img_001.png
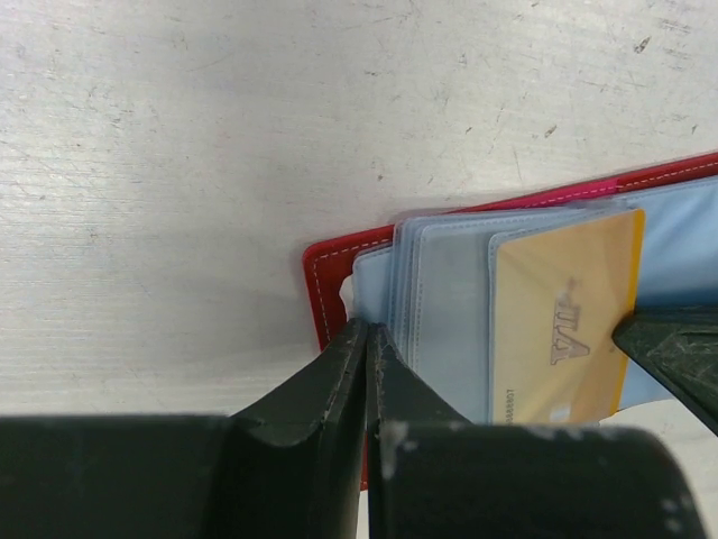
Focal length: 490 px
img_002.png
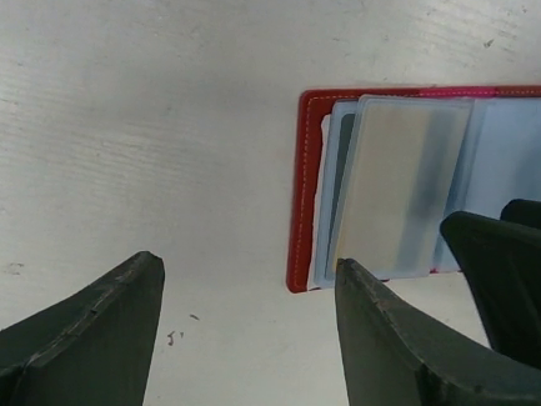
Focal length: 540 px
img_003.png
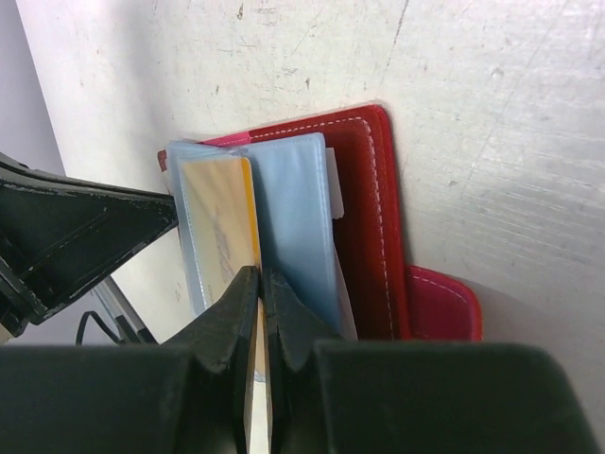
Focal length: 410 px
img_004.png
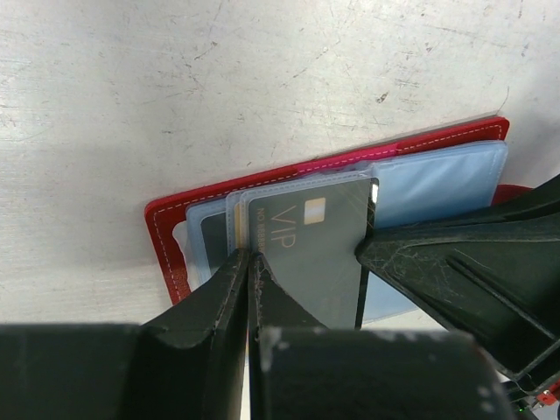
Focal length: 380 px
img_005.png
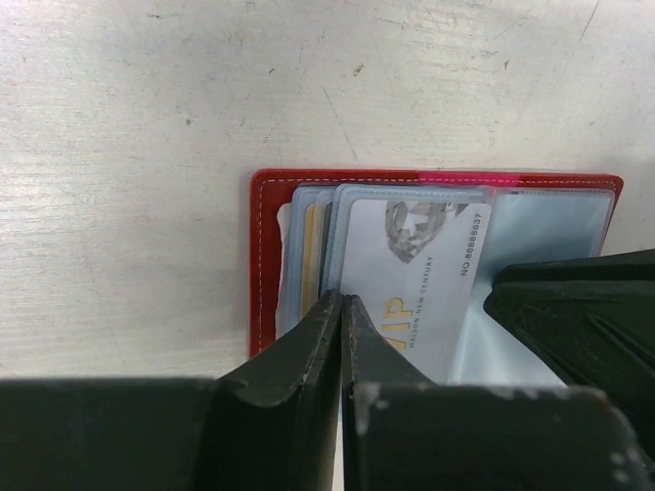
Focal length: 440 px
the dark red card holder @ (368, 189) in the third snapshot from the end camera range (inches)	4.3
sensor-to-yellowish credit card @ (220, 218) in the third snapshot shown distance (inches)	6.6
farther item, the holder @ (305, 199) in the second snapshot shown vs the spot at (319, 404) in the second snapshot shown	spot at (319, 404) in the second snapshot shown
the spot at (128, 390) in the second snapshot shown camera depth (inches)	4.5
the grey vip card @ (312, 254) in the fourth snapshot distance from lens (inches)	6.4
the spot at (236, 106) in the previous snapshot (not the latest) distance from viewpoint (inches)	4.8
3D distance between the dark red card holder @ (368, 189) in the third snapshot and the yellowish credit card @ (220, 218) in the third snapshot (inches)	3.0
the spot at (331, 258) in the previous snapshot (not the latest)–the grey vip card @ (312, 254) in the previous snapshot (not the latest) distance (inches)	0.4
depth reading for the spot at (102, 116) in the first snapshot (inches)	4.3
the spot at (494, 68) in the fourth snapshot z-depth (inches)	6.2
